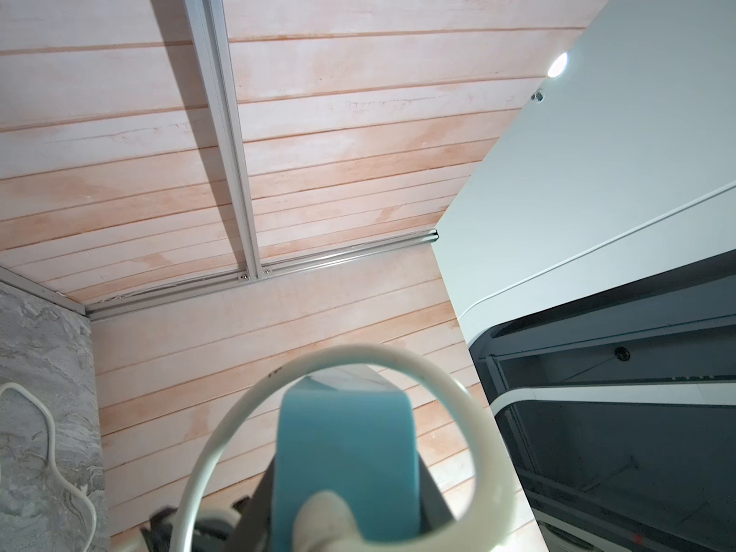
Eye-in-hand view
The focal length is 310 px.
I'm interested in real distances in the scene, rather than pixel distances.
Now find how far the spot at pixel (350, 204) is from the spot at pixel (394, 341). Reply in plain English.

0.385 meters or so.

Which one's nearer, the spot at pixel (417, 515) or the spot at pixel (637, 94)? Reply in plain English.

The spot at pixel (417, 515) is closer to the camera.

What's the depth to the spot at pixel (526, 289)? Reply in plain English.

I'd say 2.020 meters.

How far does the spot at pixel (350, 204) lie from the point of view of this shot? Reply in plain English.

Close to 0.702 meters.

